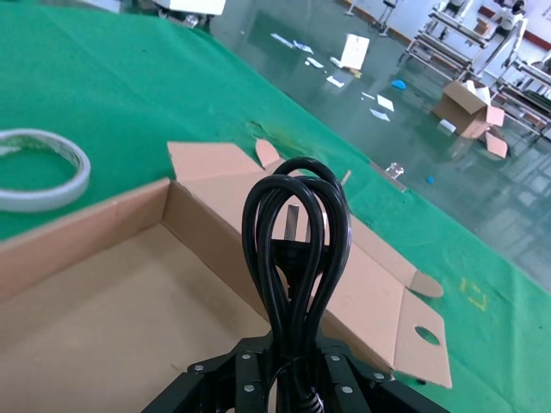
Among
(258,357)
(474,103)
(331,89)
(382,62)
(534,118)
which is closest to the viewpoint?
(258,357)

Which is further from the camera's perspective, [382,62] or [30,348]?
[382,62]

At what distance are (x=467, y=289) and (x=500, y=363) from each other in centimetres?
10.0

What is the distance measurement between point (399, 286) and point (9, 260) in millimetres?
362

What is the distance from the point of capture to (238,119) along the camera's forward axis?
1.705 feet

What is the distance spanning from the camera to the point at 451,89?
12.229 ft

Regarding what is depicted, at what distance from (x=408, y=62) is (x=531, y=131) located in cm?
231.2

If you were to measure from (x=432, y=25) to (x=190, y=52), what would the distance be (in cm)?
644.0

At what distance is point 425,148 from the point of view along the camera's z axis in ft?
10.329

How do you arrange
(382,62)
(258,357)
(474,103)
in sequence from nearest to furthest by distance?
(258,357)
(474,103)
(382,62)

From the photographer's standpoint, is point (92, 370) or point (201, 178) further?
point (201, 178)

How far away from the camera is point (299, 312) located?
0.127 meters

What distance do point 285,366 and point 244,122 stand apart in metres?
0.439

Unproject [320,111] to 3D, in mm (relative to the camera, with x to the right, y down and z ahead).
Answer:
(349, -785, 2718)

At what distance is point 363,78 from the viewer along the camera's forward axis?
3875mm

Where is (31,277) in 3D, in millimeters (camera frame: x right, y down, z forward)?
(-163, 46, 222)

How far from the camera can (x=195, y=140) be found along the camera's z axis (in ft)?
1.426

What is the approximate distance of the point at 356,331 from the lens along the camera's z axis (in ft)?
0.854

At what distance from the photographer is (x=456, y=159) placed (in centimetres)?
330.9

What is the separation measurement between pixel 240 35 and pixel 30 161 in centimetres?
332.1

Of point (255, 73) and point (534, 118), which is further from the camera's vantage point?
point (534, 118)

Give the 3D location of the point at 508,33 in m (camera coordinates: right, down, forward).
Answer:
(3.859, -2.937, 5.571)

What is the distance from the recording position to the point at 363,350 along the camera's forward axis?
0.255 m
